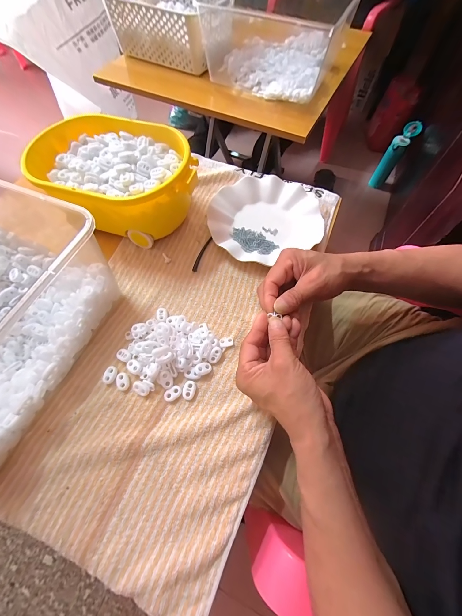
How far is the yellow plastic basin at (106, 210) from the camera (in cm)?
39.2
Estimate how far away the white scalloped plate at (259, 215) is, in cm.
41.2
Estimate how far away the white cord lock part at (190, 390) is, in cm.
30.7
